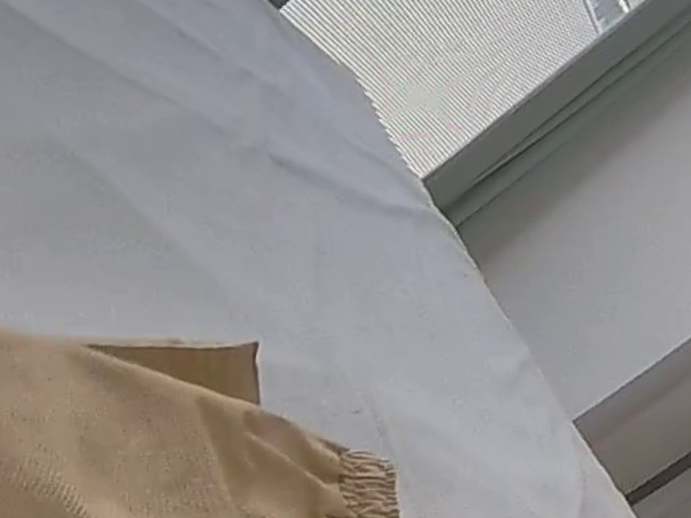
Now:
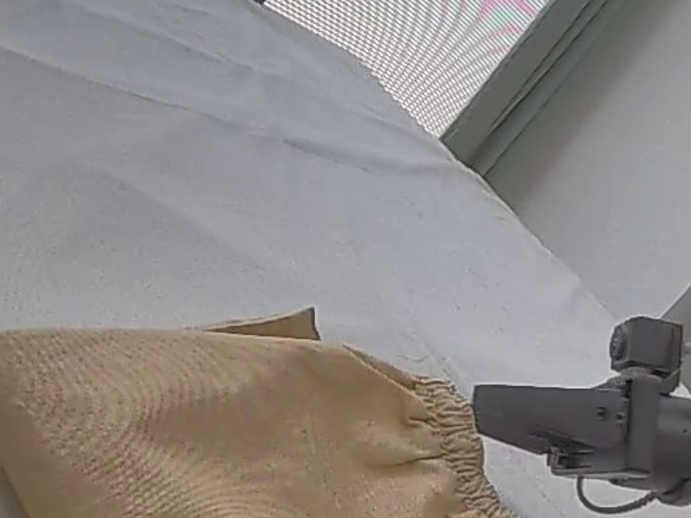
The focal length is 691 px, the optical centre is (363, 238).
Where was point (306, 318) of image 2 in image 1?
[248, 351]
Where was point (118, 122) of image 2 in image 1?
[104, 104]
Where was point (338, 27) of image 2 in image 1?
[344, 51]
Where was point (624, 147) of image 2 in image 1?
[601, 228]
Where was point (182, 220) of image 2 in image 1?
[145, 221]
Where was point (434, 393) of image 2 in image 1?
[362, 456]
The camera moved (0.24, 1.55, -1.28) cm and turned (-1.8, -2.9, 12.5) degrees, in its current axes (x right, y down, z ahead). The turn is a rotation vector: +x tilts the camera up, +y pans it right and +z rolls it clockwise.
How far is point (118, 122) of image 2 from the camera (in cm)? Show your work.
In image 1: (104, 104)
Lens distortion: too large to triangulate
Depth by eye ≈ 50.5 cm
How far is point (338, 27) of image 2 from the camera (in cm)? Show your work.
In image 1: (344, 51)
Lens distortion: small
With the camera's turn undone = (344, 51) rotated by (1.8, 2.9, -12.5) degrees = (336, 33)
Disparity in y = 33 − 27 = 6 px, too small to triangulate
Depth by eye ≈ 169.0 cm
